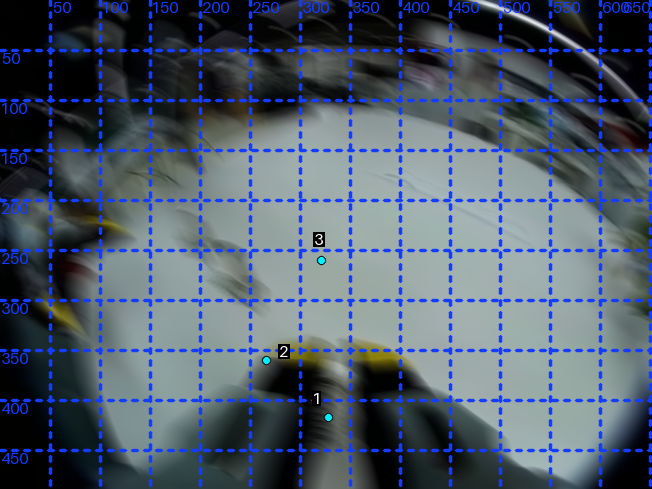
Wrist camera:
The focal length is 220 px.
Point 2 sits 15.7 cm from the camera.
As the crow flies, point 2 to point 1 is 7.0 cm.
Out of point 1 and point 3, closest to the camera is point 1.
